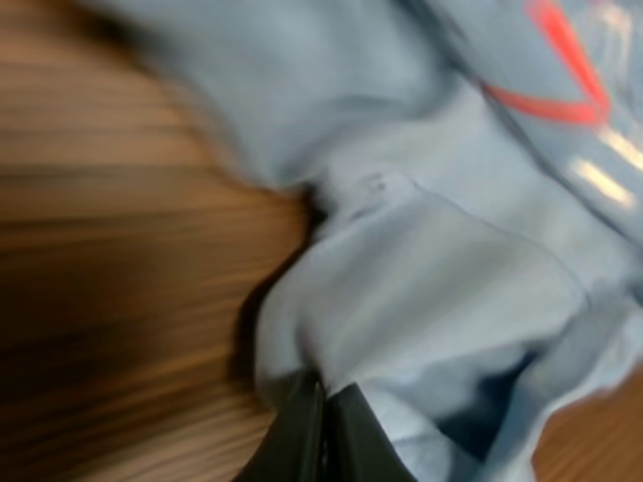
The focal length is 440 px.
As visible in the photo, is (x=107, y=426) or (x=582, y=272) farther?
(x=582, y=272)

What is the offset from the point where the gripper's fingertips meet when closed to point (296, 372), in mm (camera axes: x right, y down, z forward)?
(-7, 1, 19)

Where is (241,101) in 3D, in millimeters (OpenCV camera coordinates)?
(-20, -35, 110)

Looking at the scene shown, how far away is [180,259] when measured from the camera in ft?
0.34

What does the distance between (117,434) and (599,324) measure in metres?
0.17

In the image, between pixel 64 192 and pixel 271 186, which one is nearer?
pixel 64 192

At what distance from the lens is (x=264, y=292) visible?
0.11 metres

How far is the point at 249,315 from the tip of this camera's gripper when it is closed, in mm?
29

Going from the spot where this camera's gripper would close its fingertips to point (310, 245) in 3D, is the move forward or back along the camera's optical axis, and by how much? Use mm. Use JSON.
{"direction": "forward", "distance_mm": 25}

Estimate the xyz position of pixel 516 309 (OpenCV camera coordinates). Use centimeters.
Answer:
(6.7, 2.4, 14.8)

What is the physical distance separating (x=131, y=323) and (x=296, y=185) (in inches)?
2.08

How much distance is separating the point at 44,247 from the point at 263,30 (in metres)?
0.07

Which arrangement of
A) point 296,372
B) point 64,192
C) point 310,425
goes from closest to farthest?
point 310,425, point 64,192, point 296,372

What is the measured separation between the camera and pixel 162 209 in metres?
0.10

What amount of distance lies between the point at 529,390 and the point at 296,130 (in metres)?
0.12

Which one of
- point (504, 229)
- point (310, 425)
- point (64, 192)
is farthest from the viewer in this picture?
point (504, 229)

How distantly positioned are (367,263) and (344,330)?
0.066 feet

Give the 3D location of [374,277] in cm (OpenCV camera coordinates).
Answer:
(1.5, 1.1, 12.7)

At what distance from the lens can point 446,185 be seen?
139 millimetres

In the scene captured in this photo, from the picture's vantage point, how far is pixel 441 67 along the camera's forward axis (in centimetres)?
13.4

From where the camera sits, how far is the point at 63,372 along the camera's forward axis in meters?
0.09

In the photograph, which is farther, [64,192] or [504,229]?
[504,229]

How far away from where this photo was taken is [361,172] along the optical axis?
0.408 ft

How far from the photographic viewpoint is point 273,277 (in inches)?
4.54

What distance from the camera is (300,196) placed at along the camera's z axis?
0.12m

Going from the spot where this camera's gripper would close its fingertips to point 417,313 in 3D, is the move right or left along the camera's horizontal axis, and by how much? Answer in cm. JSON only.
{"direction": "right", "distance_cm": 2.8}

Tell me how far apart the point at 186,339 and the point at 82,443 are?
3.0 centimetres
